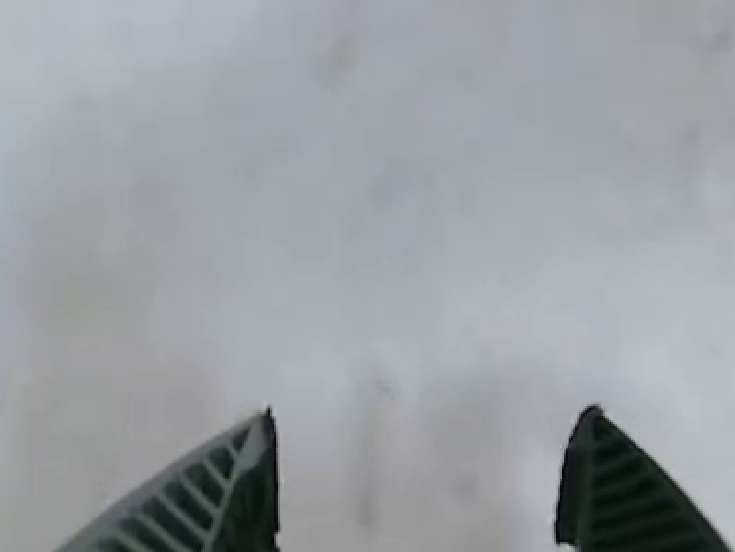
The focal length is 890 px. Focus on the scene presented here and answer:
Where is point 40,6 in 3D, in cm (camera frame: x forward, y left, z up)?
(20.0, 7.5, 6.1)

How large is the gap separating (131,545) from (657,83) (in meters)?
0.112

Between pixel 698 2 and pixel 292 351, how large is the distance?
0.304ft

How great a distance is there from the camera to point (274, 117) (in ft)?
0.577

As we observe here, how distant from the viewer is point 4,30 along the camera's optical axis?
0.202 meters

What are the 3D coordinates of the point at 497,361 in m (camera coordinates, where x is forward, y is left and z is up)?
(0.152, -0.022, -0.014)

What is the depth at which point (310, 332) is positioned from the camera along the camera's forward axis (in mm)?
163

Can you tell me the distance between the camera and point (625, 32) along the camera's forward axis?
15.7cm

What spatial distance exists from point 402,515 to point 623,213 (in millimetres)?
62

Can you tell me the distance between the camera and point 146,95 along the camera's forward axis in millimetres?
186

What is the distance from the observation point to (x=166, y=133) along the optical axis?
0.183 metres

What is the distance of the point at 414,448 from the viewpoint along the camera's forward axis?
15.3cm

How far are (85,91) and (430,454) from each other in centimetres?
10.8

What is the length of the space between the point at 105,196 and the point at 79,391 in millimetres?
41

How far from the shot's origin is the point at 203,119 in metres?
0.181

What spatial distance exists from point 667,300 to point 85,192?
117 mm

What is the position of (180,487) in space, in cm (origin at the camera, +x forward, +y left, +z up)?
(11.1, 2.3, -2.7)

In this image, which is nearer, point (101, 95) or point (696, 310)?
point (696, 310)

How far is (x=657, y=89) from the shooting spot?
153mm
